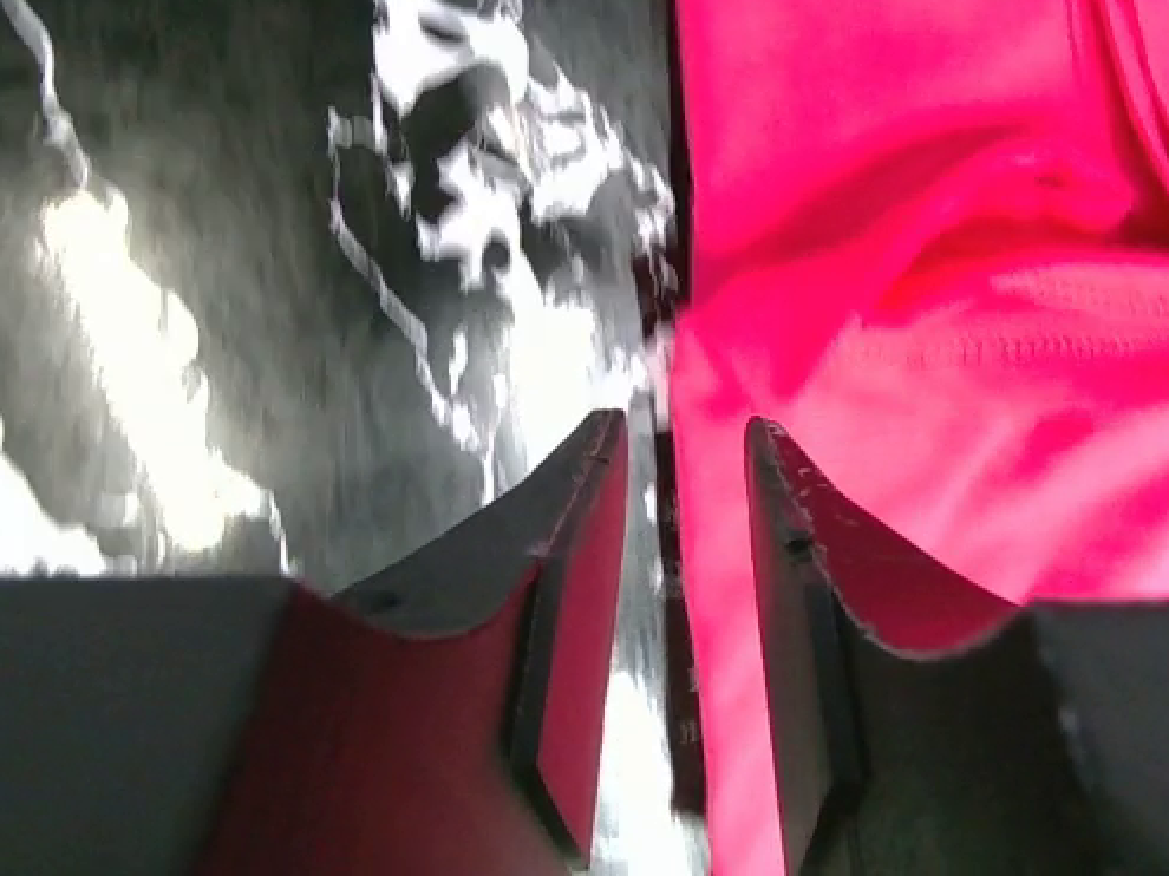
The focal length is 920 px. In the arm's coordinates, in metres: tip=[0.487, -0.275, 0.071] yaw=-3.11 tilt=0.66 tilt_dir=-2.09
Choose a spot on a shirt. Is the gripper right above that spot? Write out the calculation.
Shirt: pixel (978, 97)
Spot straight below the gripper: (592, 335)
Error right in the picture ~ 0.079 m
Error up in the picture ~ 0.050 m
Picture right, in the arm's axes = (cos(yaw), sin(yaw)) = (cos(-3.11), sin(-3.11)) = (-1.000, -0.032)
Picture up, in the arm's axes = (-sin(yaw), cos(yaw)) = (0.032, -1.000)
Move = error right * picture right + error up * picture up = 0.079 * (-1.000, -0.032) + 0.050 * (0.032, -1.000) = (-0.077, -0.053) m
New position = tip + move = (0.487, -0.275) + (-0.077, -0.053) = (0.410, -0.328) m
Distance to move = sqrt((-0.077)**2 + (-0.053)**2) = 0.093 m
Lined up (within 0.02 m)? 0.093 >= 0.02, so no
